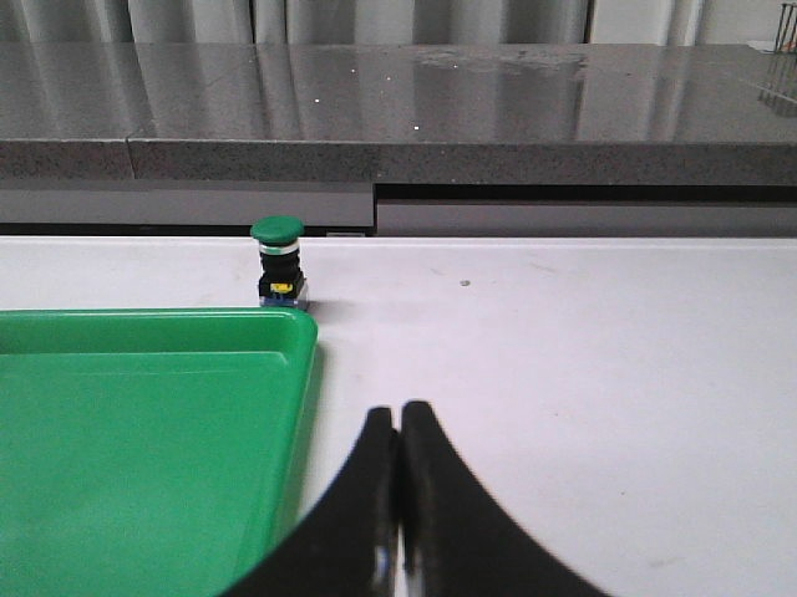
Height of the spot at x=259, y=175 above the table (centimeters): 6.5
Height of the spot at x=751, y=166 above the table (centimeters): 7.7
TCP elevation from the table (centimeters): 17.2
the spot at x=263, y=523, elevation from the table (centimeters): 2.9
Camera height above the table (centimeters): 25.7
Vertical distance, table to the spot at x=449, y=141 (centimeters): 9.6
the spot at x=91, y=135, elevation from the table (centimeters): 9.7
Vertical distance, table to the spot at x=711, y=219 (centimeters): 1.8
